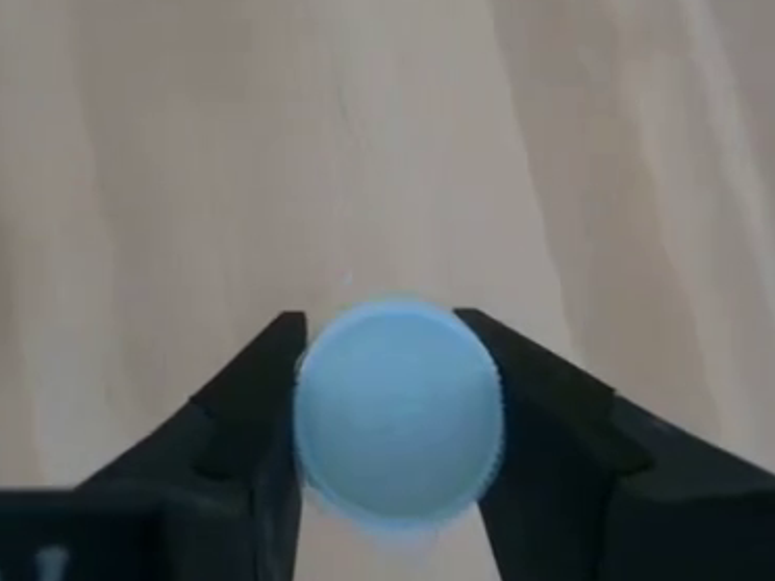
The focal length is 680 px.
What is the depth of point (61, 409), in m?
0.30
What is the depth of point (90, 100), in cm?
31.5
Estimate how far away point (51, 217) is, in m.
0.31
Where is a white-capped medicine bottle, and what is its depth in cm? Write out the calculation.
Position in the image: (396, 415)
Opposite edges: (392, 300), (407, 533)
Span in pixels = sqrt((407 - 392)**2 + (533 - 300)**2) = 233 px
True span ~ 2.8 cm
Distance = focal length * true span / span in pixels = 680 * 2.8 / 233 = 8.2 cm
